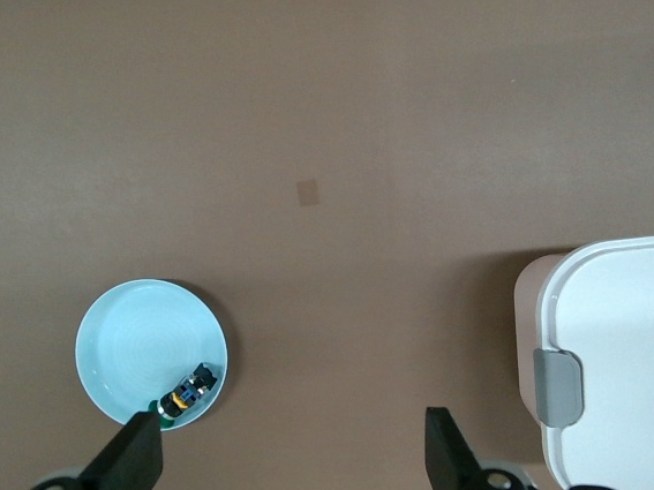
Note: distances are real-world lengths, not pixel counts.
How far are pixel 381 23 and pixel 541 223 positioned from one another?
292mm

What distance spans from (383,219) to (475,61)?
0.206 metres

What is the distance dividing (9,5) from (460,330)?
2.165ft

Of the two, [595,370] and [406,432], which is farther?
[406,432]

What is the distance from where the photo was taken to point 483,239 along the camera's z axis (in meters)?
0.515

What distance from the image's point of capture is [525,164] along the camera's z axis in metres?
0.508

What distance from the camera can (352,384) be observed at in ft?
1.751

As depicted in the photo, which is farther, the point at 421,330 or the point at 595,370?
the point at 421,330

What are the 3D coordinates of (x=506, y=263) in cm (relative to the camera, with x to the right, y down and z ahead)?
(20.8, 2.1, 51.6)

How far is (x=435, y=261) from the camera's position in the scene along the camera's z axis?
20.47 inches

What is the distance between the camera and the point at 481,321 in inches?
20.52

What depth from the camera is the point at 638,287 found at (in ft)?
1.198

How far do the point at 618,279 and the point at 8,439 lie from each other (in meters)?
0.711

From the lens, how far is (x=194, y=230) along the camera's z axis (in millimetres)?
533

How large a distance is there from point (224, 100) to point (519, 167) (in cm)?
34.9

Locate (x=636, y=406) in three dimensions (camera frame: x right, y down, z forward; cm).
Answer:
(26.0, 13.6, 37.3)

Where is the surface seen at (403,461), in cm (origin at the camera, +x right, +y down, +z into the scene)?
(9.2, 26.2, 53.6)

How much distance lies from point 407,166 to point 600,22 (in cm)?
26.3

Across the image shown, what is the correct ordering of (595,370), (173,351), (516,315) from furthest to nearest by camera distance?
(173,351) → (516,315) → (595,370)

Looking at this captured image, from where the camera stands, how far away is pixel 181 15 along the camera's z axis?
0.518 meters

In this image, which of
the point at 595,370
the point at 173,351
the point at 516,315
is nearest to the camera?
the point at 595,370

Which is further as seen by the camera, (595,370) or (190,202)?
(190,202)

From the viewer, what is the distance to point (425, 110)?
0.510 m
